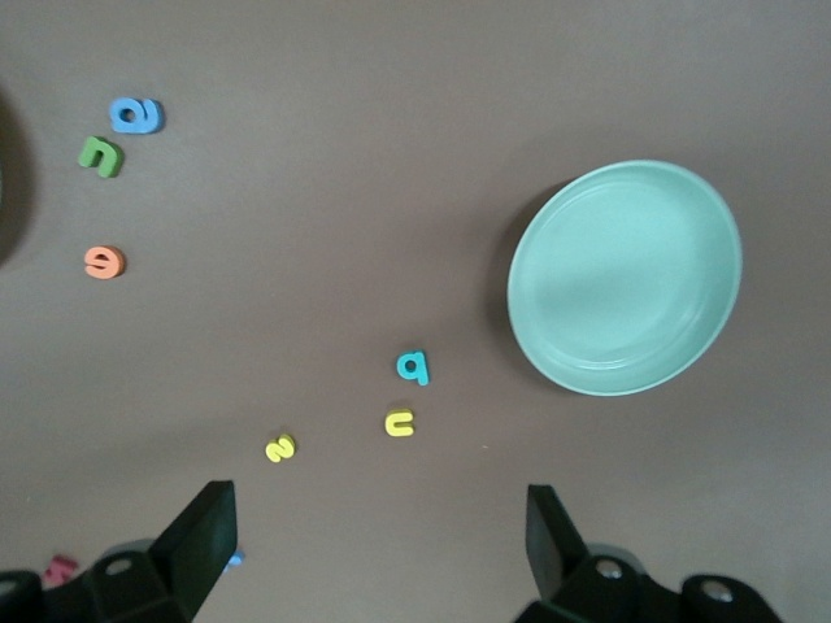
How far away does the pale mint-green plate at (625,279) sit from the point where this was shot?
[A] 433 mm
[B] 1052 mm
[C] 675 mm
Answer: A
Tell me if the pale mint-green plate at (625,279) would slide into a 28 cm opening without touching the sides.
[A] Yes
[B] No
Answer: A
